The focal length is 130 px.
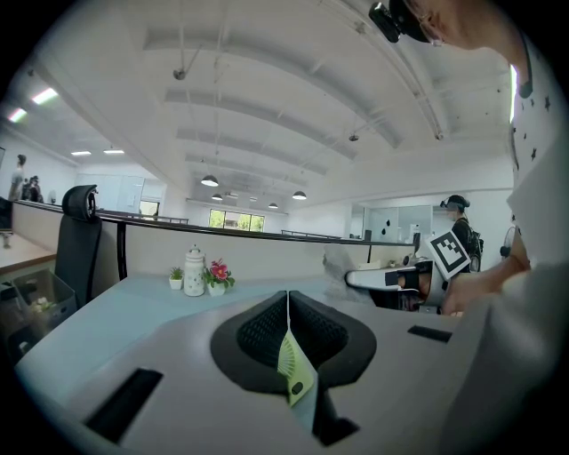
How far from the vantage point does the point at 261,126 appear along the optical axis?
9.732ft

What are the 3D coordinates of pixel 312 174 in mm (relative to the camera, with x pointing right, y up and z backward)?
(1144, 2052, -5079)

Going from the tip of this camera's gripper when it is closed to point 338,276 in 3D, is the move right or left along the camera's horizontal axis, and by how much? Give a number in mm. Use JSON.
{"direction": "right", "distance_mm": 76}

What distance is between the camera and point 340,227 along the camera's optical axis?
4.424 meters

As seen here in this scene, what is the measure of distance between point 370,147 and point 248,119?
335.8 cm

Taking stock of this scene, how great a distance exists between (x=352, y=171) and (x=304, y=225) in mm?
2909

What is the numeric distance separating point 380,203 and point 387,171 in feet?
4.178

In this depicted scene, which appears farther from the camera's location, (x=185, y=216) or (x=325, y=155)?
(x=185, y=216)

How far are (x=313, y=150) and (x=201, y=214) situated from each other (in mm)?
4927

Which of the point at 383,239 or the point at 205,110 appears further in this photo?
the point at 383,239

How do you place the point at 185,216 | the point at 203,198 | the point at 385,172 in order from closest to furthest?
the point at 385,172 → the point at 185,216 → the point at 203,198

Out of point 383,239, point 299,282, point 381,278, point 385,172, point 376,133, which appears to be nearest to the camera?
point 381,278

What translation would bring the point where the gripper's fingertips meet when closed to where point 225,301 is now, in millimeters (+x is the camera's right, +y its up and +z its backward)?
(-227, -231, -329)

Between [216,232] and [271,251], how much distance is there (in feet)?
1.022

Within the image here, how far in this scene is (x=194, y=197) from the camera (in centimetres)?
512.5

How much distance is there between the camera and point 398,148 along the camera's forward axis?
2510 mm

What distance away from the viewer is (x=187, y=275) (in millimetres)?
418

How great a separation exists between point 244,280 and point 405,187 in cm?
416.5

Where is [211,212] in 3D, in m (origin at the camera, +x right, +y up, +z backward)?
(-3.011, 0.545, -5.143)

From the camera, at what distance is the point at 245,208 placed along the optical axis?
5519 millimetres

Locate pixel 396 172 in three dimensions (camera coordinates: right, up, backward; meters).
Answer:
(3.101, 1.460, -2.881)

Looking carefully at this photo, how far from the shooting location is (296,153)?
4.059 metres

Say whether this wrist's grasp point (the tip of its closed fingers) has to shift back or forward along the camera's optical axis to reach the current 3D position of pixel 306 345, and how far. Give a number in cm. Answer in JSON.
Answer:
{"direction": "back", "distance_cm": 3.1}

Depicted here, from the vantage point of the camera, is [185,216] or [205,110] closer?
[205,110]

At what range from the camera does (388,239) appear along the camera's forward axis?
153.63 inches

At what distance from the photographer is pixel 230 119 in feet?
8.831

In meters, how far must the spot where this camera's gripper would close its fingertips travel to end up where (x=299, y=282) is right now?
0.697
